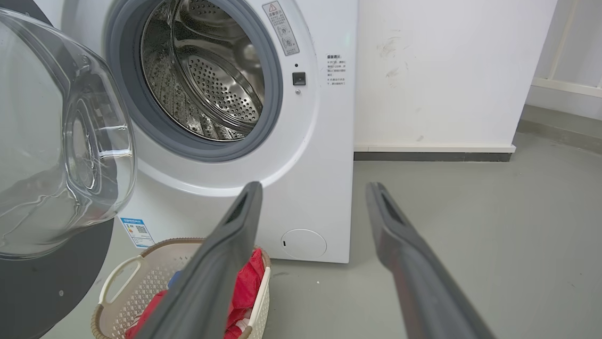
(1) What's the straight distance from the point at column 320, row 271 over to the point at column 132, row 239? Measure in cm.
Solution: 53.5 centimeters.
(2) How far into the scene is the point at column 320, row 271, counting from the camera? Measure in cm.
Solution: 69.0 centimeters.
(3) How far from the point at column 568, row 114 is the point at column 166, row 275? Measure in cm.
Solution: 187.6 centimeters.
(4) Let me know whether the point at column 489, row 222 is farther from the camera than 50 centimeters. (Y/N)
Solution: Y.
